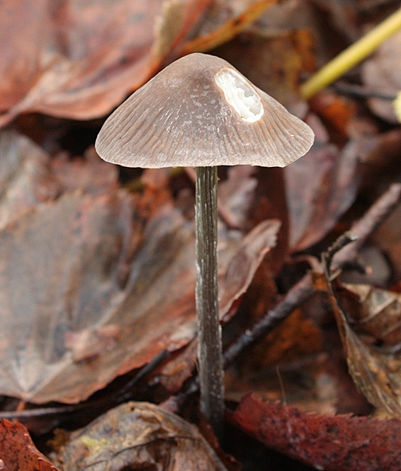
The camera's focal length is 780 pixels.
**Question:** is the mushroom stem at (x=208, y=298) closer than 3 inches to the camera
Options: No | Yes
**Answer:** No

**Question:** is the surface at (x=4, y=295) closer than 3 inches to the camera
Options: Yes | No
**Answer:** No

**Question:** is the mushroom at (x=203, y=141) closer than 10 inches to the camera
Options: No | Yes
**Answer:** Yes

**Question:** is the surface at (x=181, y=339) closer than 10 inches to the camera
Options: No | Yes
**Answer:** Yes

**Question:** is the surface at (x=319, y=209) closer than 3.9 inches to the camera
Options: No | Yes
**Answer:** No

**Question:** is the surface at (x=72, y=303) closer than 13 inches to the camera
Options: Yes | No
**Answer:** Yes

